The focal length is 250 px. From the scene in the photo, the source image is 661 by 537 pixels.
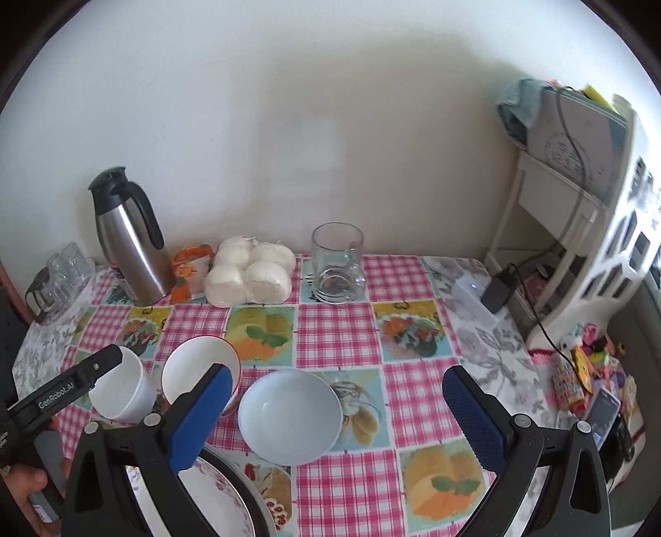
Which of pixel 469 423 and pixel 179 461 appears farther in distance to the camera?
pixel 469 423

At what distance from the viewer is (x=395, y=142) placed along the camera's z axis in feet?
1.320

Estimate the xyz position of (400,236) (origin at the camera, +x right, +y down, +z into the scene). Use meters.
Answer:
(0.148, -0.123, 0.548)

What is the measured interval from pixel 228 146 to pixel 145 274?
285mm

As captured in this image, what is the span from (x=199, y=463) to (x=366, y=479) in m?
0.191

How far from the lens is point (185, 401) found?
0.074 metres

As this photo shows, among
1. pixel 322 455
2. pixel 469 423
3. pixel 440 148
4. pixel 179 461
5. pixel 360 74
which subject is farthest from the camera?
pixel 440 148

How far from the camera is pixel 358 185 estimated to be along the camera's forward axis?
46.4 cm

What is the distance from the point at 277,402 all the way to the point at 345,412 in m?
0.089

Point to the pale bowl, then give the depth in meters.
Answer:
[291, 415], 0.273 meters

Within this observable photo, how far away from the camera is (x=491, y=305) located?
0.382 metres

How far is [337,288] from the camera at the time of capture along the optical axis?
1.372ft

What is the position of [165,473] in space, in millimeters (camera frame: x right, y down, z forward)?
(-44, 48, 42)

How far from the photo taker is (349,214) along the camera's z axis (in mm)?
509

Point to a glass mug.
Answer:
(338, 264)

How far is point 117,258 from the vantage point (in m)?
0.330

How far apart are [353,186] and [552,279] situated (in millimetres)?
431

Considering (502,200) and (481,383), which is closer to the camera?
(481,383)

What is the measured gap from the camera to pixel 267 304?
43.0cm
